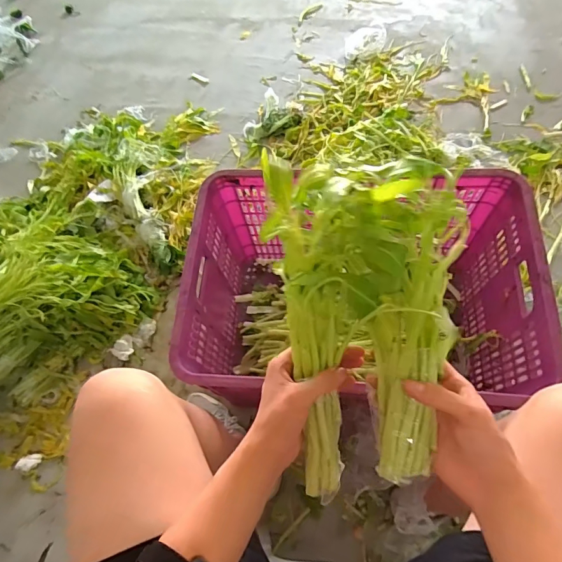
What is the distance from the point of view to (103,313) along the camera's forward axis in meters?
1.030

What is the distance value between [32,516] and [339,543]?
0.713 m

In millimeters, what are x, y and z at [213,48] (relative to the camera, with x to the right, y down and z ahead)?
(-259, -885, 1513)

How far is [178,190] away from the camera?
1210 mm

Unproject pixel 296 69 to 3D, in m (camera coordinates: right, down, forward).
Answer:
(0.056, -0.765, 1.433)

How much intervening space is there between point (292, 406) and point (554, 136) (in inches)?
50.54

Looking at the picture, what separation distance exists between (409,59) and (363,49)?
166mm

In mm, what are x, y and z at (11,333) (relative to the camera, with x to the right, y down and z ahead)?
(-652, 127, 959)

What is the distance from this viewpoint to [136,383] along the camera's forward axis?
476 mm

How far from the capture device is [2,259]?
1027 mm

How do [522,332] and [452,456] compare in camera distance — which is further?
[522,332]

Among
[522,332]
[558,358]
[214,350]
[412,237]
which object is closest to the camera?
[412,237]

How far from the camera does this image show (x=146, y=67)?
4.942ft

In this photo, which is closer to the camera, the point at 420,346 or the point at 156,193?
the point at 420,346

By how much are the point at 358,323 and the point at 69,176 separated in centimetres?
117.3

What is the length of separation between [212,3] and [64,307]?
1.341m

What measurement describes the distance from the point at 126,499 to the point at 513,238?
0.739 metres

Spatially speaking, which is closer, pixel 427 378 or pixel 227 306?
pixel 427 378

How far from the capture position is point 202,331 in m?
0.787

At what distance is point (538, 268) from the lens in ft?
2.108

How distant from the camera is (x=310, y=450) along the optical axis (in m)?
0.432

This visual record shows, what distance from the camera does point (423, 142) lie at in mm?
1194

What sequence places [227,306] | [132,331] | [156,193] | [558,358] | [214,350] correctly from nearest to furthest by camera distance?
[558,358] → [214,350] → [227,306] → [132,331] → [156,193]
